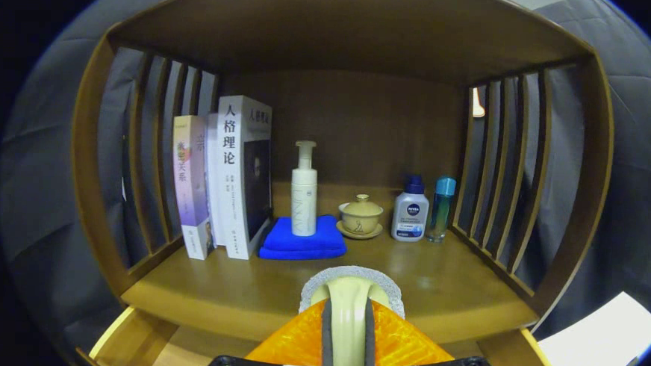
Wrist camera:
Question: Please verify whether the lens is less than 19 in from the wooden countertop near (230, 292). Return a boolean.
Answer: true

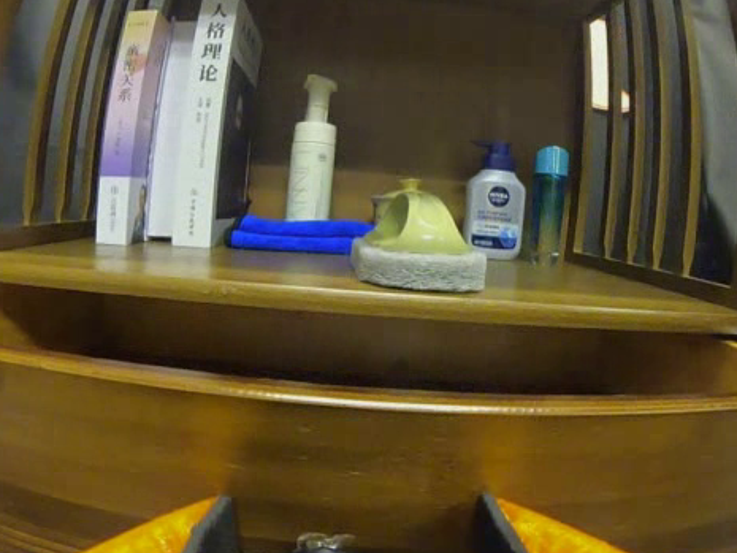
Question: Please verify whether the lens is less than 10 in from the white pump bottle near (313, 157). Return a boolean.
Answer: false

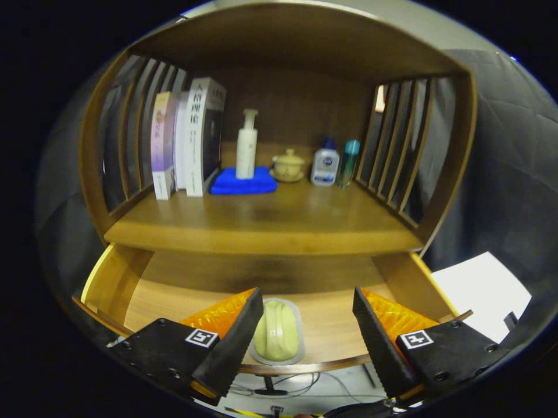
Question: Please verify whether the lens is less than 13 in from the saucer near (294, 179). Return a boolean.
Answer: false

